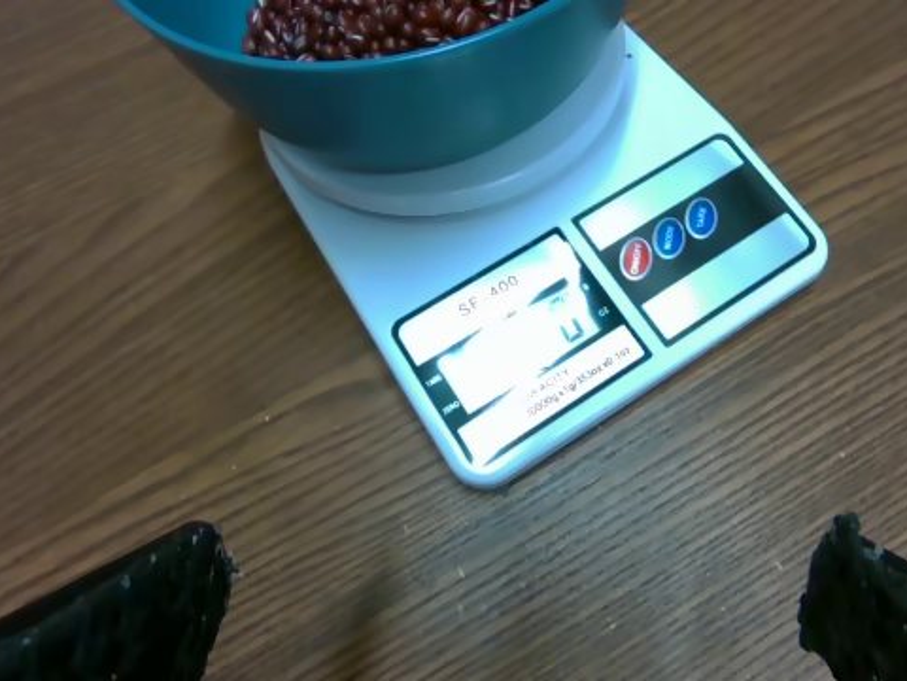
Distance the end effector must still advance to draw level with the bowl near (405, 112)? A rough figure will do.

99 mm

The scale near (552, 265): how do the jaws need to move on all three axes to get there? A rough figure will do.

right by 9 mm, up by 3 mm, forward by 130 mm

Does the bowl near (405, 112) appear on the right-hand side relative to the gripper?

no

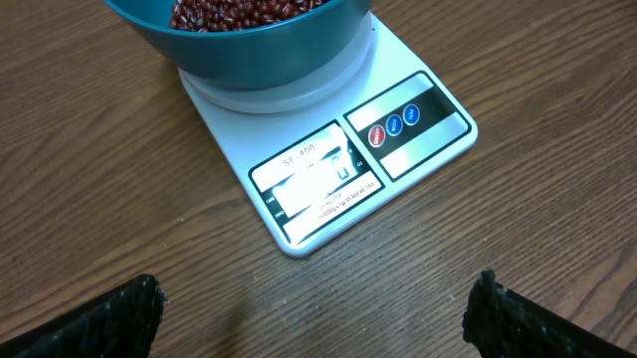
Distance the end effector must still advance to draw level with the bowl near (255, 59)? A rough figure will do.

99 mm

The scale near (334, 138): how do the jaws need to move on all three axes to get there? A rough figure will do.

right by 10 mm, up by 4 mm, forward by 131 mm

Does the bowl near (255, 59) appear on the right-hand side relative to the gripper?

no

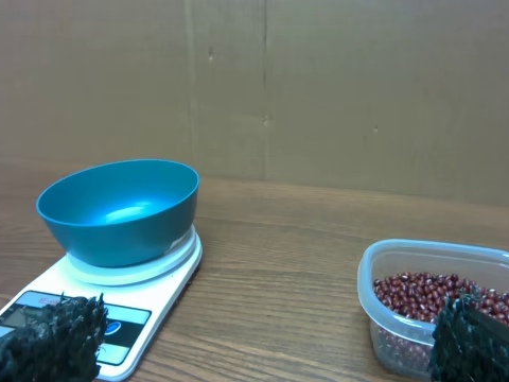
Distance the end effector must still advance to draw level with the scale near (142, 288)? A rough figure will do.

199 mm

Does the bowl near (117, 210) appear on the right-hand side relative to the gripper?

no

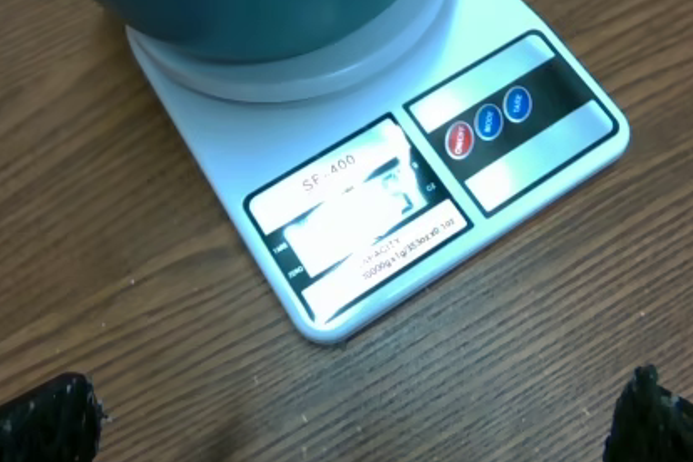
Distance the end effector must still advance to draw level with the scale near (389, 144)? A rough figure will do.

131 mm

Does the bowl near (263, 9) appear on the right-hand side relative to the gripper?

no

